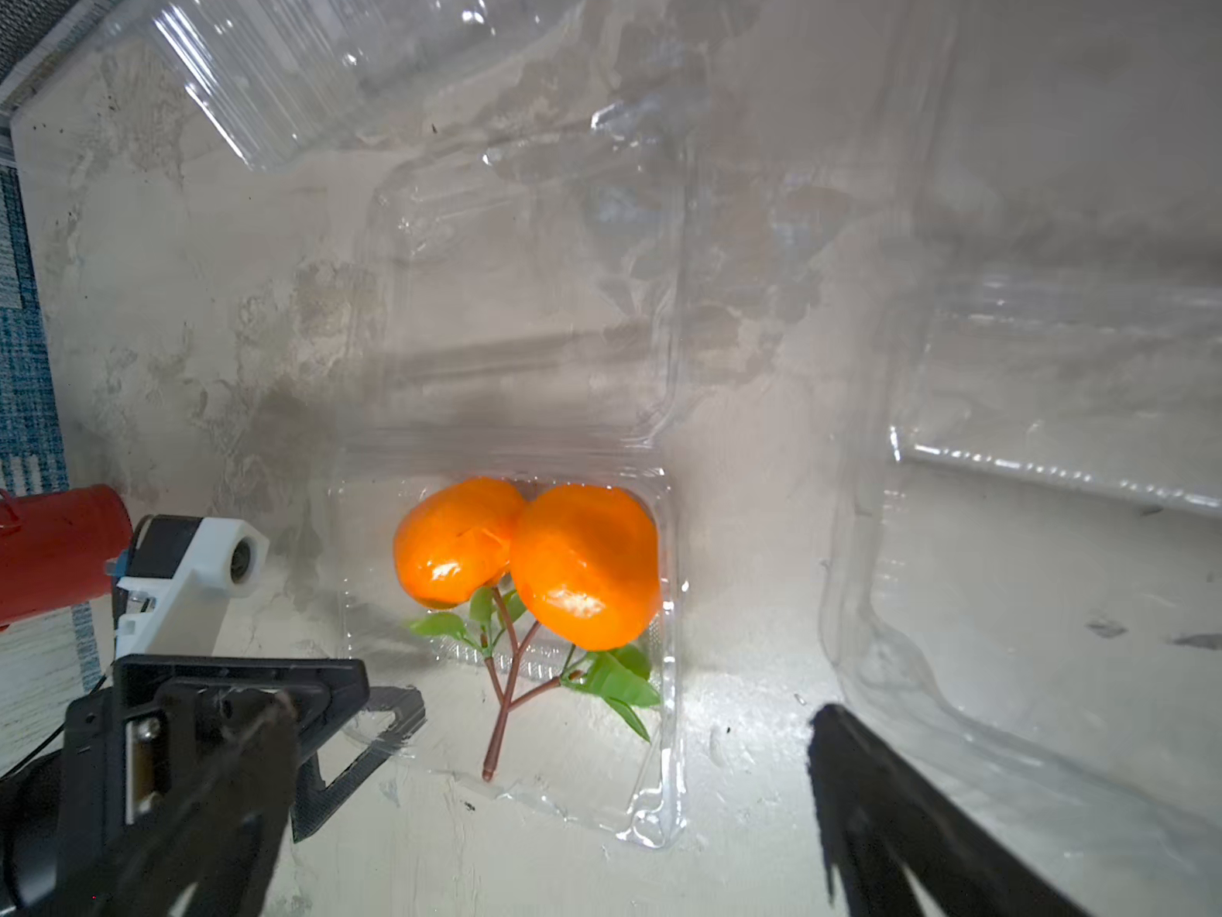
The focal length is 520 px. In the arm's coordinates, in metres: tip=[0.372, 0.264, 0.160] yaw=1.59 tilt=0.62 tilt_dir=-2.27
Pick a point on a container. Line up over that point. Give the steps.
Container: at (518, 334)
Spot straight below the gripper: (717, 552)
Offset right in the image ≈ -0.099 m
Offset up in the image ≈ 0.090 m
Image right, in the arm's axes = (cos(yaw), sin(yaw)) = (cos(1.59), sin(1.59)) = (-0.019, 1.000)
Image up, in the arm's axes = (-sin(yaw), cos(yaw)) = (-1.000, -0.019)
Move = offset right × image right + offset up × image up = -0.099 × (-0.019, 1.000) + 0.090 × (-1.000, -0.019) = (-0.088, -0.101) m
Target = tip + move = (0.372, 0.264) + (-0.088, -0.101) = (0.284, 0.163) m
Length of the move = √((-0.088)² + (-0.101)²) = 0.134 m
Already lined up (within 0.02 m)? 0.134 ≥ 0.02, so no
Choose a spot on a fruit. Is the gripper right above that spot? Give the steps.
Fruit: at (585, 551)
Spot straight below the gripper: (717, 552)
Offset right in the image ≈ -0.039 m
Offset up in the image ≈ 0.007 m
Image right, in the arm's axes = (cos(yaw), sin(yaw)) = (cos(1.59), sin(1.59)) = (-0.019, 1.000)
Image up, in the arm's axes = (-sin(yaw), cos(yaw)) = (-1.000, -0.019)
Move = offset right × image right + offset up × image up = -0.039 × (-0.019, 1.000) + 0.007 × (-1.000, -0.019) = (-0.006, -0.039) m
Target = tip + move = (0.372, 0.264) + (-0.006, -0.039) = (0.366, 0.225) m
Length of the move = √((-0.006)² + (-0.039)²) = 0.039 m
Lined up (within 0.02 m)? 0.039 ≥ 0.02, so no
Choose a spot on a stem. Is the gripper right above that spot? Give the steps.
Stem: at (492, 753)
Spot straight below the gripper: (717, 552)
Offset right in the image ≈ -0.119 m
Offset up in the image ≈ -0.124 m
Image right, in the arm's axes = (cos(yaw), sin(yaw)) = (cos(1.59), sin(1.59)) = (-0.019, 1.000)
Image up, in the arm's axes = (-sin(yaw), cos(yaw)) = (-1.000, -0.019)
Move = offset right × image right + offset up × image up = -0.119 × (-0.019, 1.000) + (-0.124) × (-1.000, -0.019) = (0.126, -0.117) m
Target = tip + move = (0.372, 0.264) + (0.126, -0.117) = (0.498, 0.147) m
Length of the move = √(0.126² + (-0.117)²) = 0.172 m
Lined up (within 0.02 m)? 0.172 ≥ 0.02, so no
